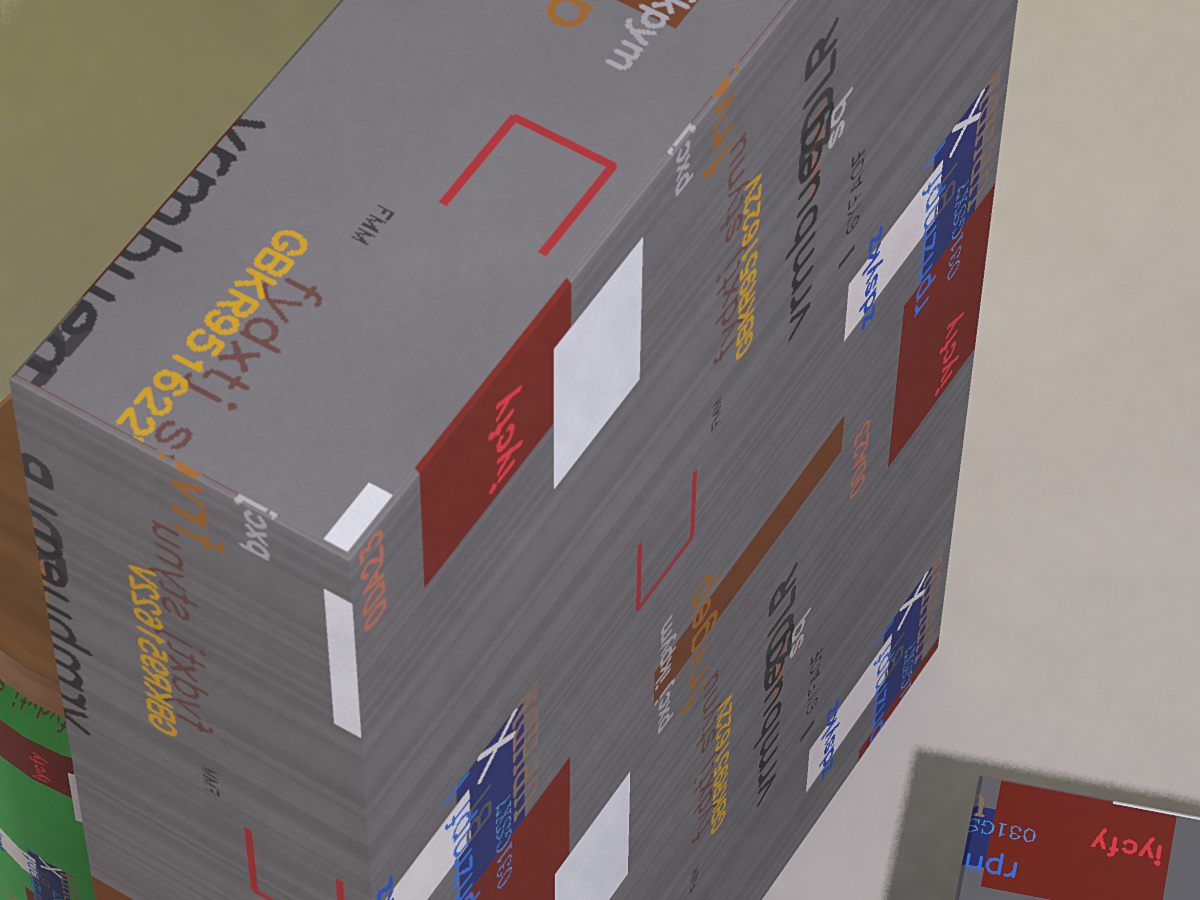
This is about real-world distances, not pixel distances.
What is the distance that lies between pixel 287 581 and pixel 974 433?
367 millimetres

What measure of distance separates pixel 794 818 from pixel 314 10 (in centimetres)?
24.7

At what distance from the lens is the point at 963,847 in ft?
3.02

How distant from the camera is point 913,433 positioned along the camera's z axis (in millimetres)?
850

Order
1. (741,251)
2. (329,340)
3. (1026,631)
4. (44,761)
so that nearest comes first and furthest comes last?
(329,340) → (741,251) → (44,761) → (1026,631)

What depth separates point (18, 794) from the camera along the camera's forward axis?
2.754ft

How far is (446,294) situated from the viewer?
644 mm

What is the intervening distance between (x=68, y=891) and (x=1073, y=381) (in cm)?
25.8

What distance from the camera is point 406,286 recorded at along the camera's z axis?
64.5 centimetres

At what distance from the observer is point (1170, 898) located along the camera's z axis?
0.86 meters

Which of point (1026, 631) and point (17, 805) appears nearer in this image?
point (17, 805)

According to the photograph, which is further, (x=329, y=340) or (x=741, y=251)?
(x=741, y=251)

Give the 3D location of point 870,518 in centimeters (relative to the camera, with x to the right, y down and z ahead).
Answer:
(5.0, 1.3, 85.1)

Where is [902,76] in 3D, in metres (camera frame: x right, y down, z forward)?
(0.049, -0.061, 0.742)

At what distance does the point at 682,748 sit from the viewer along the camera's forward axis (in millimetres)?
809

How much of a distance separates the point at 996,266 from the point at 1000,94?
0.21m

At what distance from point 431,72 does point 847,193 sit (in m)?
0.10

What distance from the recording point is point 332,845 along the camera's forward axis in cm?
68.8

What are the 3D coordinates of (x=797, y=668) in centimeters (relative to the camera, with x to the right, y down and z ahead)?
(3.7, 4.1, 85.4)

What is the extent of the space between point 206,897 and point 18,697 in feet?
0.34

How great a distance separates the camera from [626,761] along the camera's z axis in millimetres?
781

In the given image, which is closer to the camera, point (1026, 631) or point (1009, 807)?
point (1009, 807)

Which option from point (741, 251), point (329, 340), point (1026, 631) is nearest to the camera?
point (329, 340)
